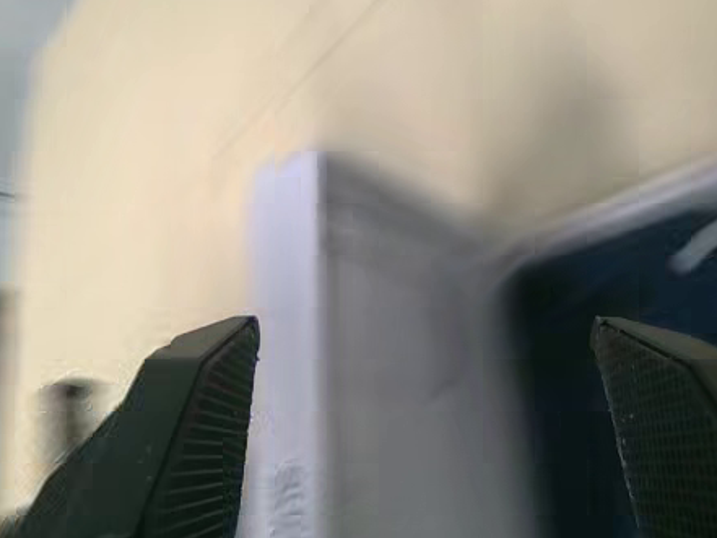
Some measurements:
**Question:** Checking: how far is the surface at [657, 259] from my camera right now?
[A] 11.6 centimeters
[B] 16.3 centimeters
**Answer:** B

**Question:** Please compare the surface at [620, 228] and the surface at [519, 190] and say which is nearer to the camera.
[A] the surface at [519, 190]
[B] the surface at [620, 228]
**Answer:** B

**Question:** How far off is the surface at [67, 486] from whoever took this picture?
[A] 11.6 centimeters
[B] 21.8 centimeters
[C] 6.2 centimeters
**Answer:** C

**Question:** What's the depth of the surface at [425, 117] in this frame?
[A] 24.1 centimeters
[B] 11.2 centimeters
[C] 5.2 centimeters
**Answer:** A

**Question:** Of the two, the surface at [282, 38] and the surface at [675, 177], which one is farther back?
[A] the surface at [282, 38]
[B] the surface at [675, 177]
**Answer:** A

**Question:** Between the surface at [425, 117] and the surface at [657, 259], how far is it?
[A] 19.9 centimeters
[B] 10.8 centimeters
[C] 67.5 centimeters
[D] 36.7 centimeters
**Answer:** B

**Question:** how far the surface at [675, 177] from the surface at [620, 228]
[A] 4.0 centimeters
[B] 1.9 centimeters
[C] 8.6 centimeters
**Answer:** B

